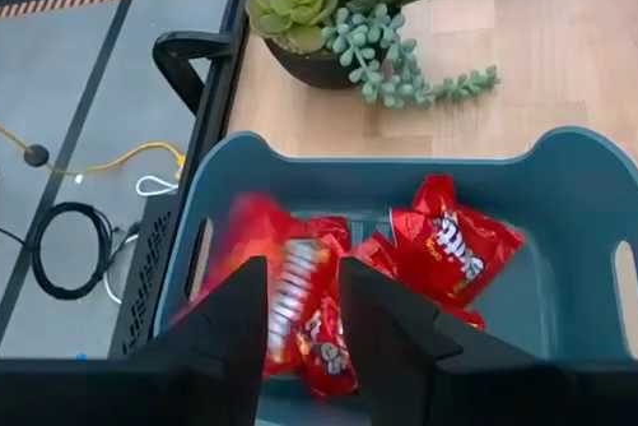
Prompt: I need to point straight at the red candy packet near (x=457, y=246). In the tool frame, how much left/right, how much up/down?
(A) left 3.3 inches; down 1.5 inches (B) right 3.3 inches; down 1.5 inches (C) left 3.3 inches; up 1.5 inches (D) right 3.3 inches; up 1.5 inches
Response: B

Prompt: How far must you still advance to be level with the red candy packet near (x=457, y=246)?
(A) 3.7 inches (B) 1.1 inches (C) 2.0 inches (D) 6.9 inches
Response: A

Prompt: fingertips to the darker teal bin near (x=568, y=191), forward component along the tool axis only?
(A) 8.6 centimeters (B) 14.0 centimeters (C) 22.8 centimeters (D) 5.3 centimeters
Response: A

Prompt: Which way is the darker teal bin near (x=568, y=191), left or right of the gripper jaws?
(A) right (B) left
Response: A

